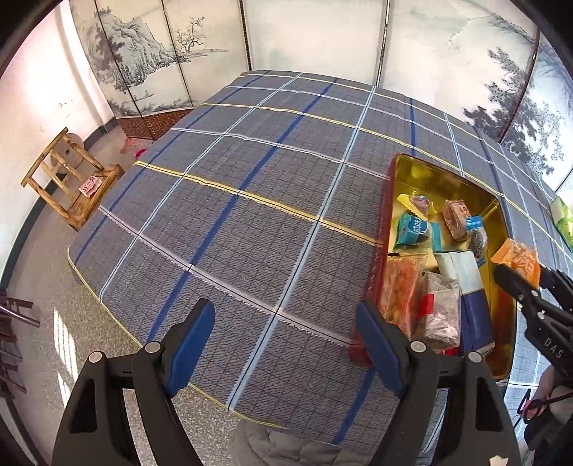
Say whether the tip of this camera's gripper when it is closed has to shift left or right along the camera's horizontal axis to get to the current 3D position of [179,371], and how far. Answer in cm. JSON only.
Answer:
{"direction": "left", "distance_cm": 3.9}

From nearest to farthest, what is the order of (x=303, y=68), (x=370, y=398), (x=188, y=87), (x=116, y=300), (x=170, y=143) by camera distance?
(x=370, y=398), (x=116, y=300), (x=170, y=143), (x=303, y=68), (x=188, y=87)

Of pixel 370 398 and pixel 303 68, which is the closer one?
pixel 370 398

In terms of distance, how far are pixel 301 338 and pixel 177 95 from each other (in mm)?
1399

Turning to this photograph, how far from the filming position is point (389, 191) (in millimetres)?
209

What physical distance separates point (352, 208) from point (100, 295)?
0.34 m

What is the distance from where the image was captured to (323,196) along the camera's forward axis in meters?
0.26

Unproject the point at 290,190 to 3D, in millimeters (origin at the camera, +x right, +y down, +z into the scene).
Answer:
(6, -64, 263)

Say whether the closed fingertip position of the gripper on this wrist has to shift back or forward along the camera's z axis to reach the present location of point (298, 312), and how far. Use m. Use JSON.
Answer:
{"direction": "forward", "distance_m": 0.063}

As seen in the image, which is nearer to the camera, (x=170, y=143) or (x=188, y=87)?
(x=170, y=143)

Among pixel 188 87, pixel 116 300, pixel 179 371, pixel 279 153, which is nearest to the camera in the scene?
pixel 179 371

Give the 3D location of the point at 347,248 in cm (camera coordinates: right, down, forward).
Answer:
(6.5, 0.5, 22.2)

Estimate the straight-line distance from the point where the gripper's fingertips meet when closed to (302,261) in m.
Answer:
0.09

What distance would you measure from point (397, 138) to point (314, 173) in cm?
18.6

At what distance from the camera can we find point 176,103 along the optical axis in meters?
1.02

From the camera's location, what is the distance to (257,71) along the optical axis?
52.4 cm

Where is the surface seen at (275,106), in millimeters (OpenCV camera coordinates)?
(-19, -274, 379)

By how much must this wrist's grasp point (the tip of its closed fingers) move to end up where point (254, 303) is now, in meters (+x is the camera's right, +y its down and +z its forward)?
(-0.028, 0.021, 0.069)

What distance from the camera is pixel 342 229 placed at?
0.23 m

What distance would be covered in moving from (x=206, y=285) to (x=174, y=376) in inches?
6.03

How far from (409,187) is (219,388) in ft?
1.05

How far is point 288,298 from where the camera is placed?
200 mm

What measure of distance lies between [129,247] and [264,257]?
18.2 centimetres

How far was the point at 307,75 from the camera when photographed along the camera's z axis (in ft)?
1.57

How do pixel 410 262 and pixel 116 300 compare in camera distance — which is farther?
pixel 116 300

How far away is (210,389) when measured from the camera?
6.27 inches

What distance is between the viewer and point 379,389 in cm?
15.3
